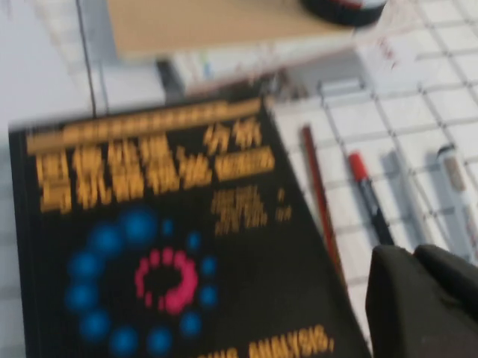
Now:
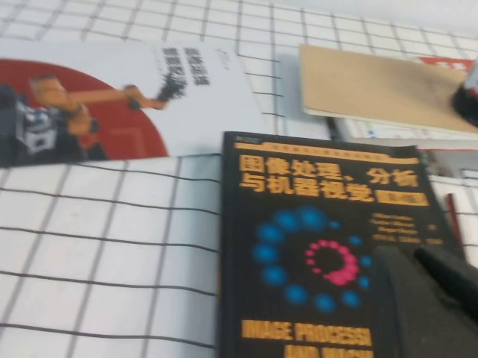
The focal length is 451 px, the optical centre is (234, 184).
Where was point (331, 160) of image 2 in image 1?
[156, 132]
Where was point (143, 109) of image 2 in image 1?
out of view
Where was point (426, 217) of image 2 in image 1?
[273, 179]
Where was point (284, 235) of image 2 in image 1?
[104, 262]
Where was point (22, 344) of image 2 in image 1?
out of view
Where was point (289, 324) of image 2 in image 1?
out of view
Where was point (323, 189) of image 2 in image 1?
[149, 178]
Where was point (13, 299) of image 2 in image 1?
out of view
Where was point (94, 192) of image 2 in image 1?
out of view
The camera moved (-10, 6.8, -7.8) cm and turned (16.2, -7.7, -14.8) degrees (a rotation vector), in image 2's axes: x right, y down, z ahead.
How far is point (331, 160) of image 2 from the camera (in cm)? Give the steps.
Same point in image 1: (156, 132)
Lens distortion: small
Without the rotation = (156, 132) rotated by (-16.2, 7.7, 14.8) degrees = (216, 249)
Shift in x = 216 - 331 = -115 px
Pixels from centre = 216 - 234 = -18 px
Depth = (focal length × move right - pixels from centre × move ahead) / shift = (451 × (-10) - (-18) × (-7.8)) / (-115) = (-4510 - 140.4) / (-115) = -4650.4 / (-115) = 40.4 cm
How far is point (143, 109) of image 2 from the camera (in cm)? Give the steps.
Same point in image 1: out of view, so can't triangulate
Depth by eye ≈ 48.4 cm
